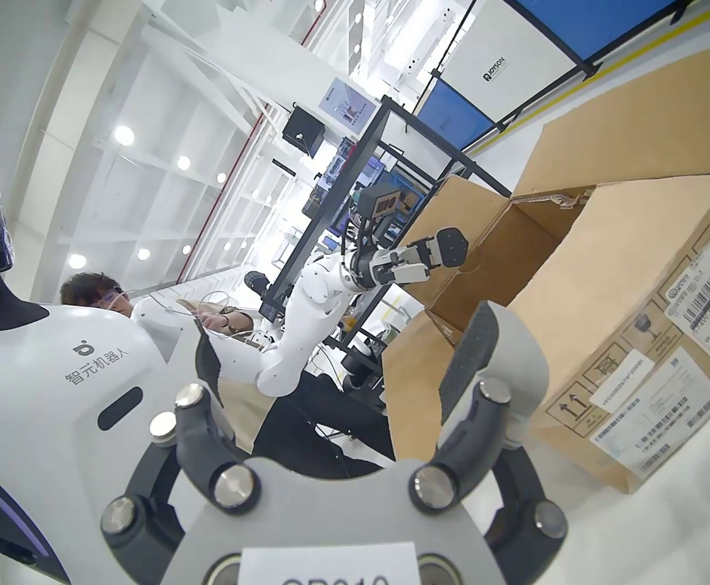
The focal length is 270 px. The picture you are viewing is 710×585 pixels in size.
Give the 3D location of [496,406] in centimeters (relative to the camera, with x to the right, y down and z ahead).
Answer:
(3.9, 3.1, 6.9)

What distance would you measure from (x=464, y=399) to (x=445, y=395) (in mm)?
18

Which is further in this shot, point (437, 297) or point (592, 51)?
point (592, 51)

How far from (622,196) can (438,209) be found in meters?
0.285

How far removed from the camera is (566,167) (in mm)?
316

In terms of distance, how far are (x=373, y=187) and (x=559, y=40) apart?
119.09 inches

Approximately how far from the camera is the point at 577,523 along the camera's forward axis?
0.805 ft

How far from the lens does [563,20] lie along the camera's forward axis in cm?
179.6

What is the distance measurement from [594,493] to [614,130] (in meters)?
0.377

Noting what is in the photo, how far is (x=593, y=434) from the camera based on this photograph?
0.640 ft

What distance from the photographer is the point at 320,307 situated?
50.5 cm

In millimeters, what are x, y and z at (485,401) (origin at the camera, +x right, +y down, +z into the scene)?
(36, 30, 70)

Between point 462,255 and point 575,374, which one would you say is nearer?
point 575,374

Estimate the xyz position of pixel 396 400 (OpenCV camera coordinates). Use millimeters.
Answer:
(65, 151, 365)

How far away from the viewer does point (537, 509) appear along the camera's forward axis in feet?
0.202

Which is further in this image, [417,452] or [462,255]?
[462,255]

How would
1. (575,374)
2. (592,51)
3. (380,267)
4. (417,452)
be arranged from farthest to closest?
1. (592,51)
2. (380,267)
3. (417,452)
4. (575,374)

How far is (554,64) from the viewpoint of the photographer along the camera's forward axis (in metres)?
2.190

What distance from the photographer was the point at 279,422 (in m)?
0.935

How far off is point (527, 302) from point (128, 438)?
18.80 inches

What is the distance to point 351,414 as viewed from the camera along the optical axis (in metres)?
1.125

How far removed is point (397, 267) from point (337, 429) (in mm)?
968

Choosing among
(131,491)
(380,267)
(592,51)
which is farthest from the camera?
(592,51)
